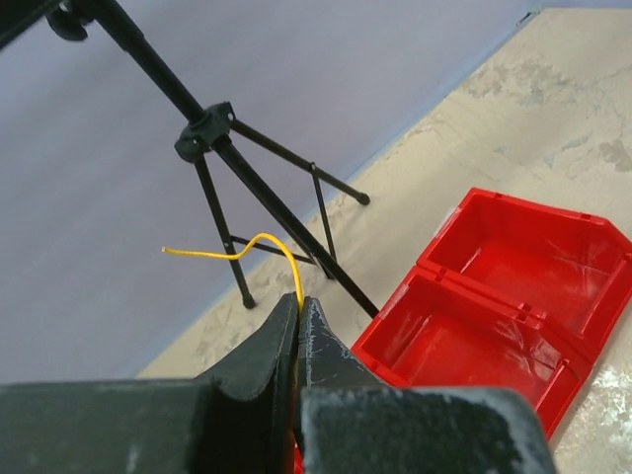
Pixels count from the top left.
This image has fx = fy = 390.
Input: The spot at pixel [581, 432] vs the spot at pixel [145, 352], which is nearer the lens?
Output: spot at pixel [581, 432]
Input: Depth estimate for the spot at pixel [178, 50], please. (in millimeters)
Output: 506
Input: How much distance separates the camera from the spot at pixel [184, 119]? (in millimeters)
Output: 549
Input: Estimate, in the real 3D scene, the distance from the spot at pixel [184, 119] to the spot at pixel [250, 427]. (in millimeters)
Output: 571
